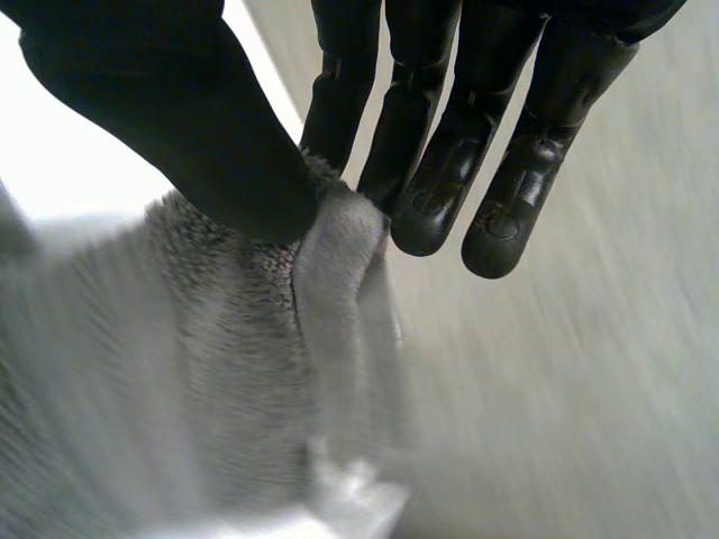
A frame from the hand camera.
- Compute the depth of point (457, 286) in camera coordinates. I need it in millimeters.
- Close to 668 mm.
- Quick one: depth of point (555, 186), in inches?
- Approximately 23.1 in.
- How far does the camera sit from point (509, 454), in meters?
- I'd say 0.752 m.
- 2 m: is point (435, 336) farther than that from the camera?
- no
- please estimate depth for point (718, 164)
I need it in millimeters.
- It's about 532 mm away.
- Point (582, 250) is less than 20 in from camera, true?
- no
